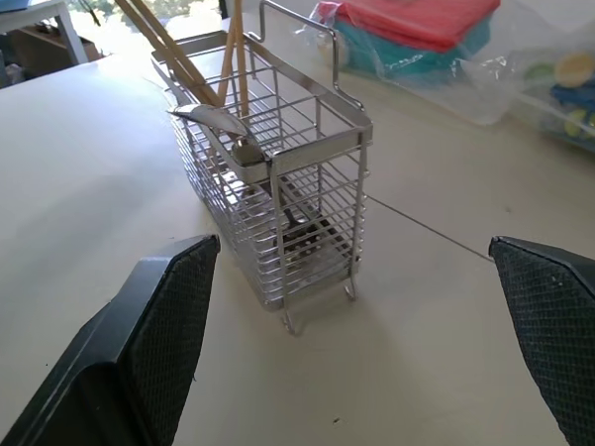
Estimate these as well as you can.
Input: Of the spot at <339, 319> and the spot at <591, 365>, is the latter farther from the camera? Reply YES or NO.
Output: NO
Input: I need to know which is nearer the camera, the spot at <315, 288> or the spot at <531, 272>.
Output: Should be the spot at <531, 272>.
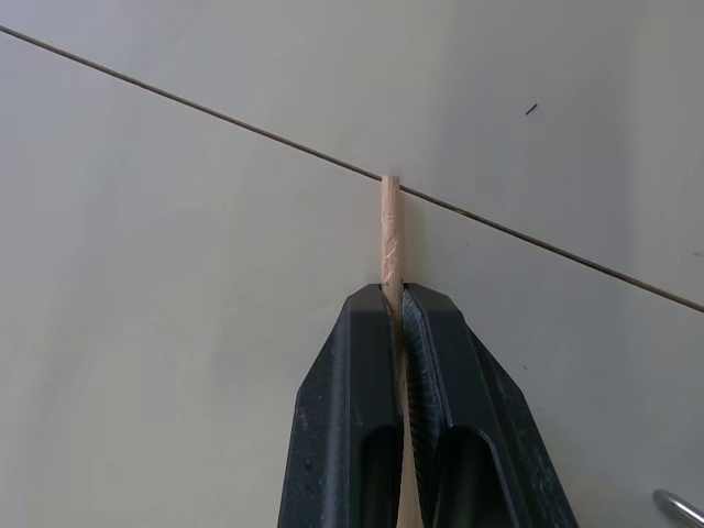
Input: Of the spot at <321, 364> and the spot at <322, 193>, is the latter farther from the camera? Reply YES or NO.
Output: YES
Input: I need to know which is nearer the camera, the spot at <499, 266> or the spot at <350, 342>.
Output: Should be the spot at <350, 342>.
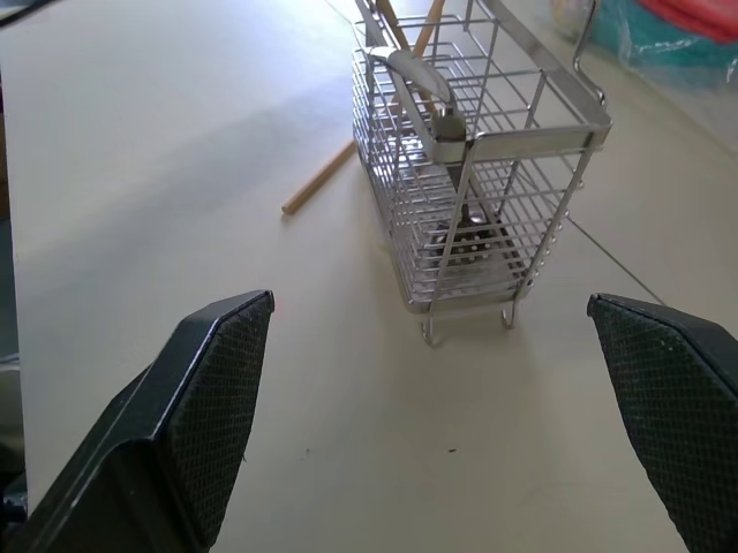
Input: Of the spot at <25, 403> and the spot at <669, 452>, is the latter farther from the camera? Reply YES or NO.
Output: NO
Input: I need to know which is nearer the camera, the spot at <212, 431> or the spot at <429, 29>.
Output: Should be the spot at <212, 431>.
